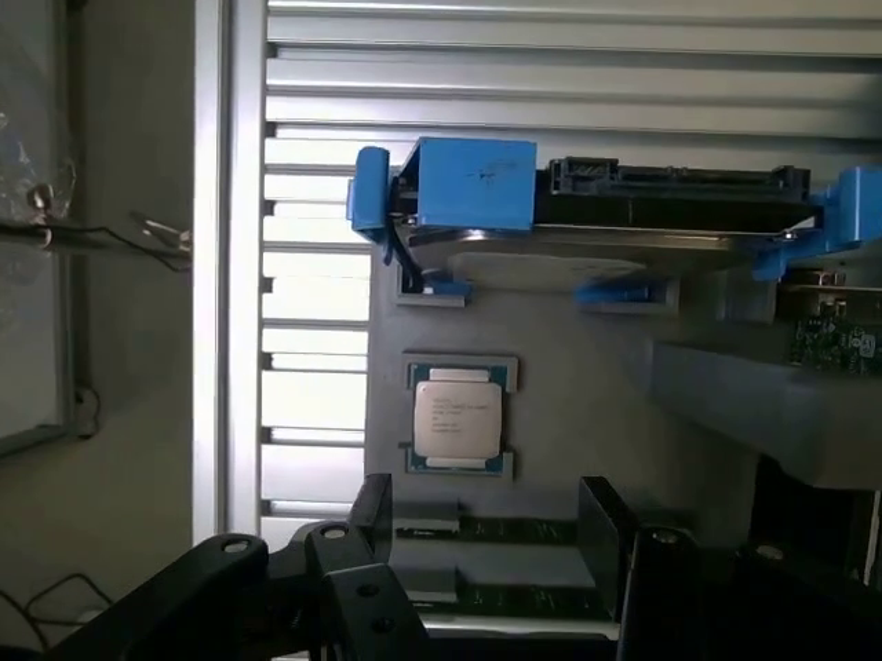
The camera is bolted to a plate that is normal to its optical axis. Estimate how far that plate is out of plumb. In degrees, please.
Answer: 88
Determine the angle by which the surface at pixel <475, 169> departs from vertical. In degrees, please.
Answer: 85
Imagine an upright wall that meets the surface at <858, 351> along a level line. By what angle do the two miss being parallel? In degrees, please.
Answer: 9
